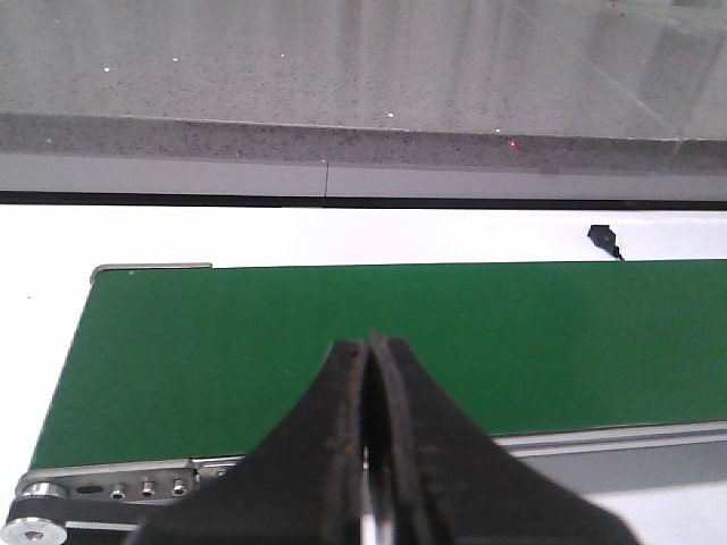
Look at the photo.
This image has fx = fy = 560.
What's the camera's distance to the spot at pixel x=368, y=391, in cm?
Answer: 10.1 centimeters
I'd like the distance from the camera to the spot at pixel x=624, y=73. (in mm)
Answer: 775 millimeters
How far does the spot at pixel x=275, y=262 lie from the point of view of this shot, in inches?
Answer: 20.7 inches
